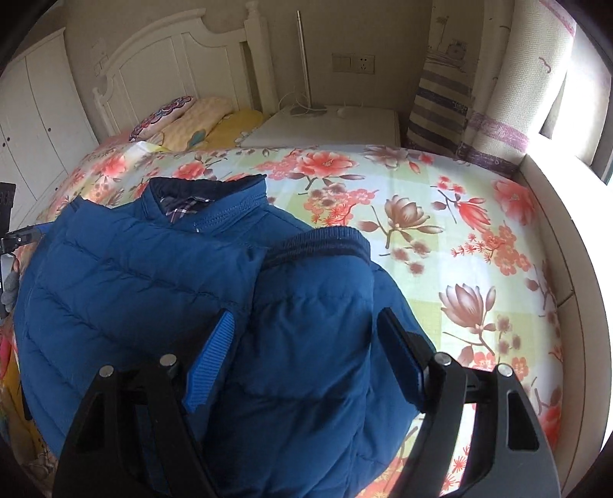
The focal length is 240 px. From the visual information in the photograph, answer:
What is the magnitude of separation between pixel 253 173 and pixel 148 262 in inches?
8.36

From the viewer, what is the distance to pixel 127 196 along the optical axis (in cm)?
35.3

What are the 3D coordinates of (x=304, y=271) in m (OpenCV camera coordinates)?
(0.000, 0.011, 0.131)

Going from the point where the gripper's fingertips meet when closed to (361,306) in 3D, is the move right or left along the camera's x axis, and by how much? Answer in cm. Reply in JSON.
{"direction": "right", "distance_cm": 2.8}

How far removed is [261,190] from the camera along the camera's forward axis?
0.243 metres

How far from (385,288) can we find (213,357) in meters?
0.120

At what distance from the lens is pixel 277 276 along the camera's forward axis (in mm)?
137

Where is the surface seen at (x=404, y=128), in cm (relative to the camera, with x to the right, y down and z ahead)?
(37.1, -46.1, 74.3)

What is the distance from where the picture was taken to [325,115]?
79.4cm

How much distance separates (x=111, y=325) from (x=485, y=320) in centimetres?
30.4

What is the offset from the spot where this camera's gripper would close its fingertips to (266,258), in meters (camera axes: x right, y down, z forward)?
(-0.027, -0.032, 0.026)

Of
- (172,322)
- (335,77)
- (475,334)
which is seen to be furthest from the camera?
(335,77)

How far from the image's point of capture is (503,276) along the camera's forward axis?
18.0cm

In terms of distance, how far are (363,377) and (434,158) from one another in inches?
13.16

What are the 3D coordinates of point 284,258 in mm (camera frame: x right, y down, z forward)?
(-13, 4, 145)

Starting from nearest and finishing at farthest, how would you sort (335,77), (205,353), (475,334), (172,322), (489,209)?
(205,353) → (172,322) → (475,334) → (489,209) → (335,77)

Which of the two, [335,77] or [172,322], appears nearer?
[172,322]

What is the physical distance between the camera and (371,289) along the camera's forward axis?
0.129 meters

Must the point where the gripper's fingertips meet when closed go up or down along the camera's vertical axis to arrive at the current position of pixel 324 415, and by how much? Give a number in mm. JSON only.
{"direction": "down", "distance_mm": 36}

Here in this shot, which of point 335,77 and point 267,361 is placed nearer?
point 267,361

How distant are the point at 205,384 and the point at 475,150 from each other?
399mm

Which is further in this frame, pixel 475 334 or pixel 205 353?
pixel 475 334

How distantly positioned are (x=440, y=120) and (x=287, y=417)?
2.419 feet

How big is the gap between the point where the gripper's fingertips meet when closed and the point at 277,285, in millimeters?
24

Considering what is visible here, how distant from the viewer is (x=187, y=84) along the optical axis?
2.918 ft

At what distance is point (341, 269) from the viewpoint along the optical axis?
128mm

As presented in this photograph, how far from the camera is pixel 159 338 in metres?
0.123
